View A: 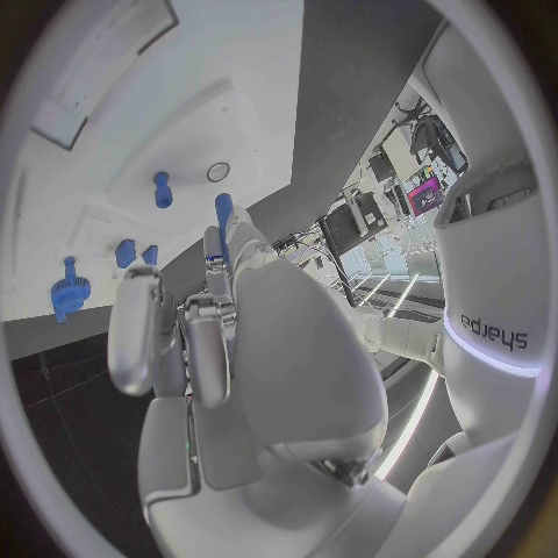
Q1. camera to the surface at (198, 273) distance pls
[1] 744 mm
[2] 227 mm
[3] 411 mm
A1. 3

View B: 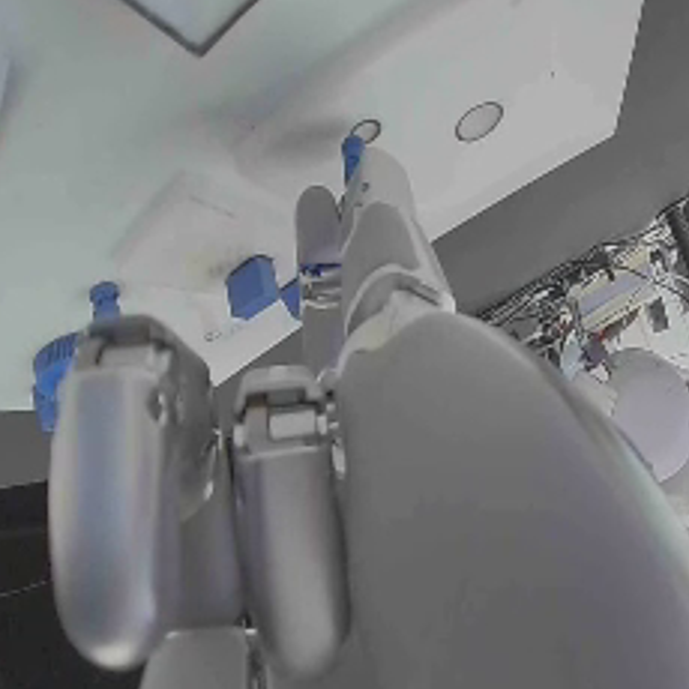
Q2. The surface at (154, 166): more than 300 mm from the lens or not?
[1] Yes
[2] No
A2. 2

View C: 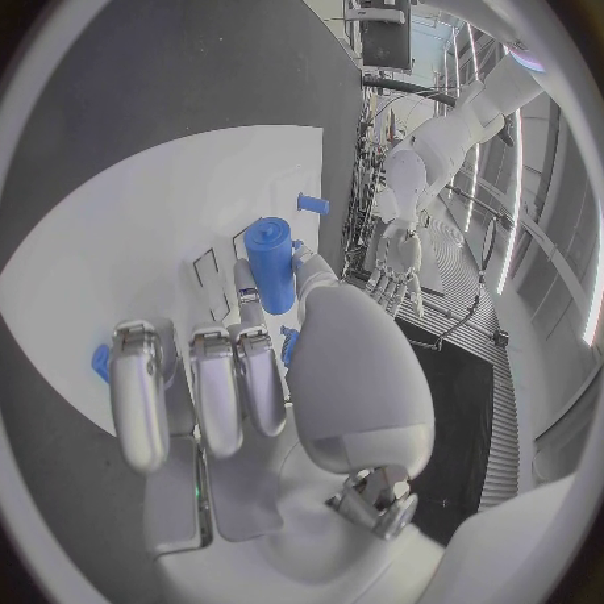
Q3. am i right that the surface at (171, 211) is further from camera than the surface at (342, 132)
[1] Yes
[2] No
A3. 2

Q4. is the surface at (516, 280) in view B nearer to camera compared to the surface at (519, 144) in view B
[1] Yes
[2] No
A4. 2

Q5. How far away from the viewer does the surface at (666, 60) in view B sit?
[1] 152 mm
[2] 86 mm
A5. 1

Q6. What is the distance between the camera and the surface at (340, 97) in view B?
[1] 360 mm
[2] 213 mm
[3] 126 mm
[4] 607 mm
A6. 3

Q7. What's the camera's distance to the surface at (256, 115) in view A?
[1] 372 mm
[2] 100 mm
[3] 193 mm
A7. 2

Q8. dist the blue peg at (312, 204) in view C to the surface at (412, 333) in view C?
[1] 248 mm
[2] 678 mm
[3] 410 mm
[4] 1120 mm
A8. 4

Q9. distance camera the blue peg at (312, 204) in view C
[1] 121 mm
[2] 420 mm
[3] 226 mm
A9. 3

